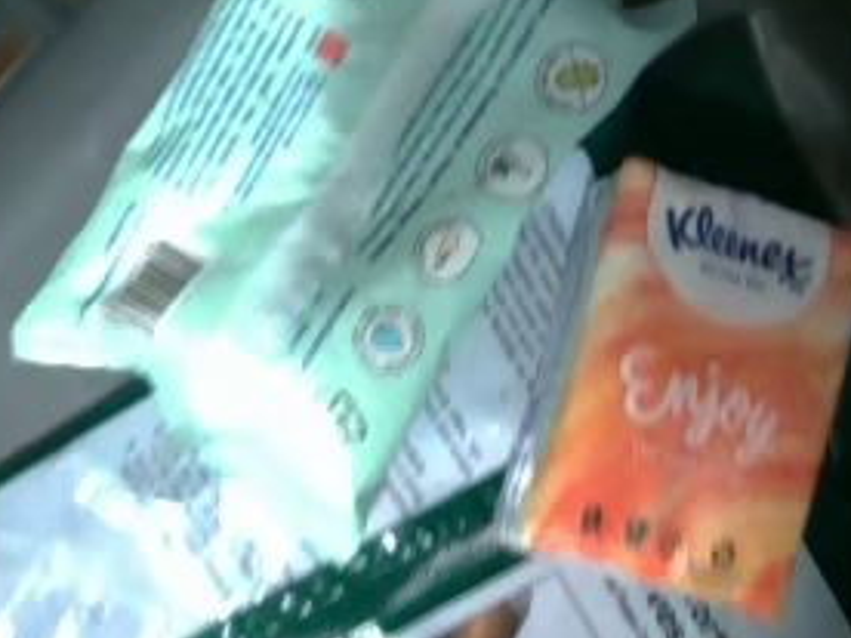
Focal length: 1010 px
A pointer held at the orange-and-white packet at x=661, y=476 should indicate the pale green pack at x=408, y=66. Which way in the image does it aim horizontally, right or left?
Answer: Left.
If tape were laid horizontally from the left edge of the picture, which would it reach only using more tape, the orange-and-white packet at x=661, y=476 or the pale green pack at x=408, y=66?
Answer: The orange-and-white packet.
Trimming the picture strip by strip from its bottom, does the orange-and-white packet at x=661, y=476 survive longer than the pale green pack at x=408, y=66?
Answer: No.
